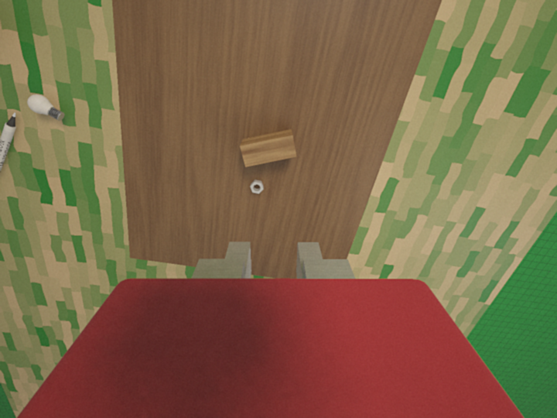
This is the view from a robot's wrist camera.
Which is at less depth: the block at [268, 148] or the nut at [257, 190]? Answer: the block
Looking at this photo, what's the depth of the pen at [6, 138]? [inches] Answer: about 14.1 inches
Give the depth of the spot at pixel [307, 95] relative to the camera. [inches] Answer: about 13.6 inches
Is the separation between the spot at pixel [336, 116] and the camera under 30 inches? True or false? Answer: true
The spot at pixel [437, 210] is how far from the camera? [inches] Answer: about 16.6 inches
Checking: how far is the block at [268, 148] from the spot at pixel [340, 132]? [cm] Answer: about 10.1 centimetres
